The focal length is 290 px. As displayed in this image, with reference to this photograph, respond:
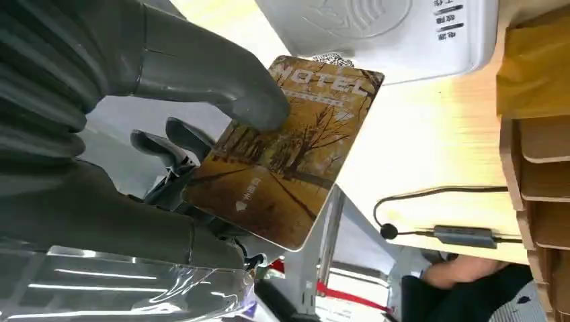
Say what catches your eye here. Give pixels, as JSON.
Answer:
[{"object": "white sensor", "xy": [384, 30]}, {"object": "card", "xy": [285, 157]}]

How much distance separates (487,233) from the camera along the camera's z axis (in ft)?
1.234
